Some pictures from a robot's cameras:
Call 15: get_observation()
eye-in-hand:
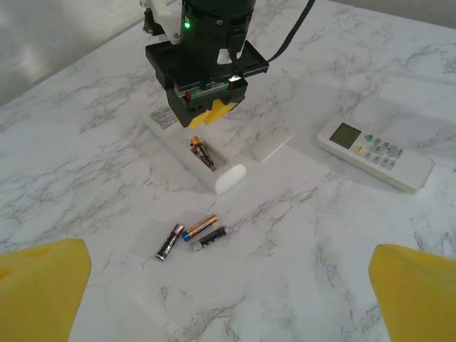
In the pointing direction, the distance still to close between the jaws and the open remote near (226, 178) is 8 in.
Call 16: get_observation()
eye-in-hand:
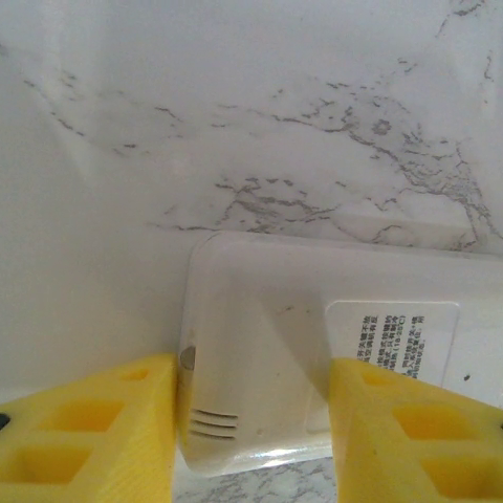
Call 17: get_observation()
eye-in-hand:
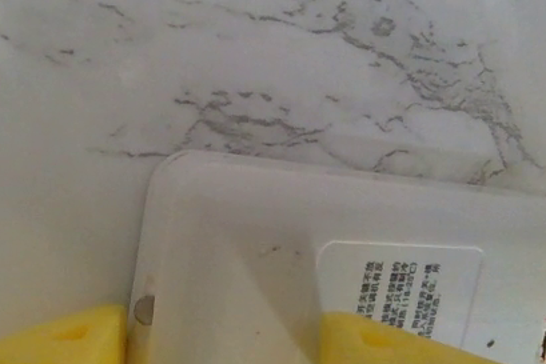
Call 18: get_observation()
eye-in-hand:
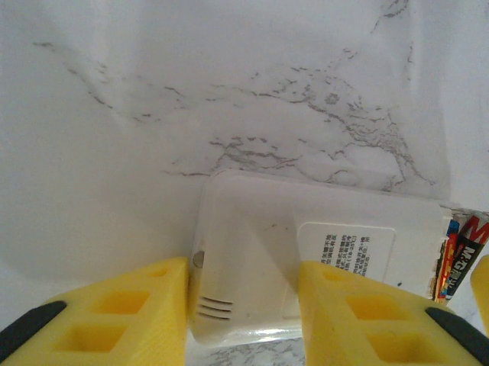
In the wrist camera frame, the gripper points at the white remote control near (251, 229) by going up.
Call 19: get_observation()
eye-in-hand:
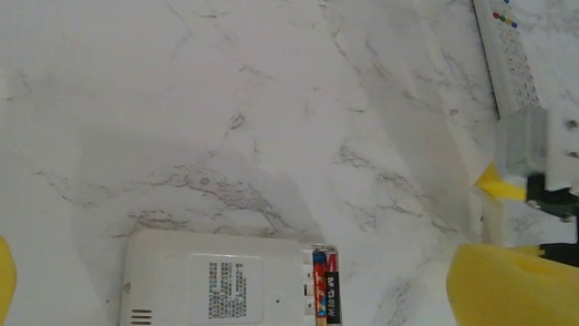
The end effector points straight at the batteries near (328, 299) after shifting 2 in right and 5 in down.
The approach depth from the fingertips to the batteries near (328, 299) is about 4 in.
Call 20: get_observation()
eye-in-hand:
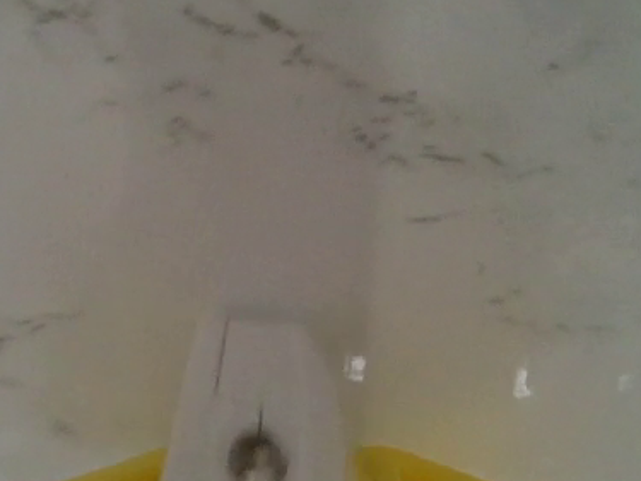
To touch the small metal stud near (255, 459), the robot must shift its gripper 0 in left, 1 in up and 1 in back.
